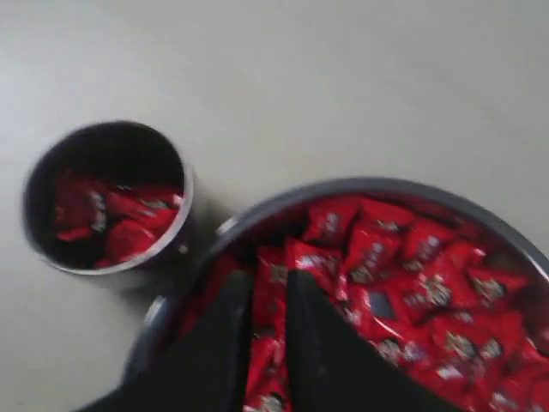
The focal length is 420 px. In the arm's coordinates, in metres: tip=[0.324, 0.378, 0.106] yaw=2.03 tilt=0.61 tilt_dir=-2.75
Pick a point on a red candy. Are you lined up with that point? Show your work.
Red candy: pixel (330, 215)
Going straight down, the gripper lands at: (258, 297)
Offset right in the image ≈ 0.037 m
Offset up in the image ≈ 0.043 m
Image right, in the arm's axes = (cos(yaw), sin(yaw)) = (cos(2.03), sin(2.03)) = (-0.443, 0.896)
Image up, in the arm's axes = (-sin(yaw), cos(yaw)) = (-0.896, -0.443)
Move = offset right · image right + offset up · image up = 0.037 · (-0.443, 0.896) + 0.043 · (-0.896, -0.443) = (-0.055, 0.014) m
New position = tip + move = (0.324, 0.378) + (-0.055, 0.014) = (0.269, 0.392) m
Length of the move = √((-0.055)² + 0.014²) = 0.057 m
Lined up (within 0.02 m)? 0.057 ≥ 0.02, so no
